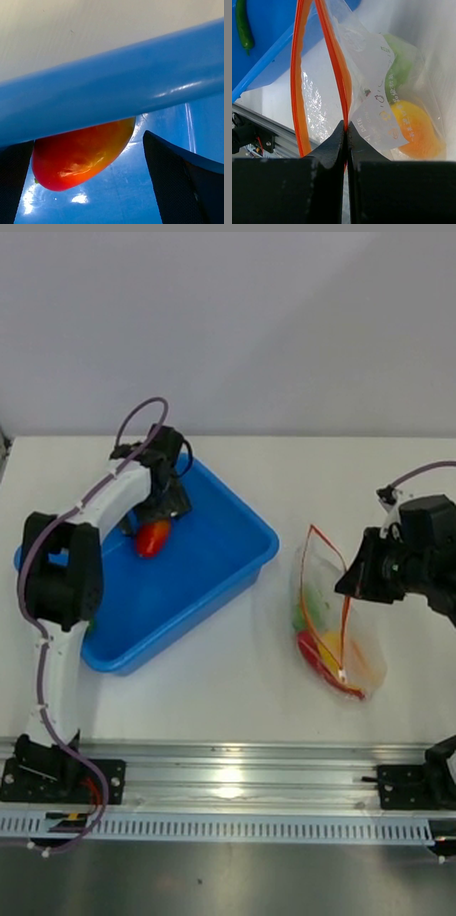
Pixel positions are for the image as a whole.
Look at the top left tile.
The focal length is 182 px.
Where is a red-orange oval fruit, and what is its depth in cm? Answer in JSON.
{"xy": [78, 156], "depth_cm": 12.9}
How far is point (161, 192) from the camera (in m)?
0.113
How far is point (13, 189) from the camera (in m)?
0.112
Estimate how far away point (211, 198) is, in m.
0.066
